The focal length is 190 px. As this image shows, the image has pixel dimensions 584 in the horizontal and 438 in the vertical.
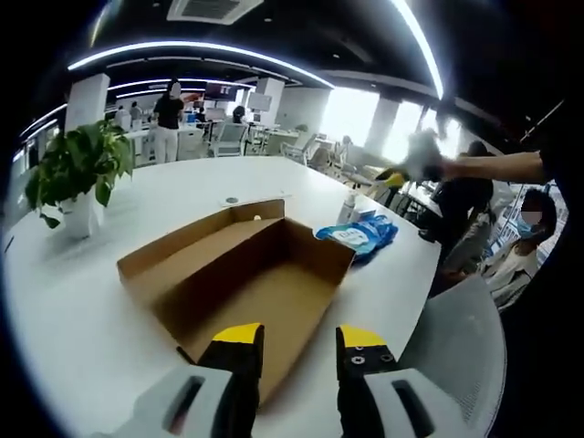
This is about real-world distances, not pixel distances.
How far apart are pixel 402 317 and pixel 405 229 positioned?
49.6 centimetres

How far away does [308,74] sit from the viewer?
3393 mm

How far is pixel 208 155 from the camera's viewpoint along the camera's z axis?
239.8 cm

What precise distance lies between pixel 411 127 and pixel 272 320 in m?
4.359

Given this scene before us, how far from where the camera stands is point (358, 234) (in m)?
0.500

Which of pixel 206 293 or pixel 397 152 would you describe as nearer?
pixel 206 293

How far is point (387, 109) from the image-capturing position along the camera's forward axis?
125.81 inches

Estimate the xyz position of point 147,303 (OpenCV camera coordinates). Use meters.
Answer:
(-0.180, 0.077, 0.162)

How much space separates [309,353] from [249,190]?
0.575m

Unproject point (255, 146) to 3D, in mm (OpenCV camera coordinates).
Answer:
(-1020, -2035, 3872)

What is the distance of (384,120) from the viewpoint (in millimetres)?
3335

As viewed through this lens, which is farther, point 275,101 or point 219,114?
point 275,101

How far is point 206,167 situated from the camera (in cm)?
78.9

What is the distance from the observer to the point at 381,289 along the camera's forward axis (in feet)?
1.287

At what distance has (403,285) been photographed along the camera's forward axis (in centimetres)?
42.2

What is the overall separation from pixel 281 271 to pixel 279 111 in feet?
19.904

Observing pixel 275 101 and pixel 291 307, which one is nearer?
pixel 291 307
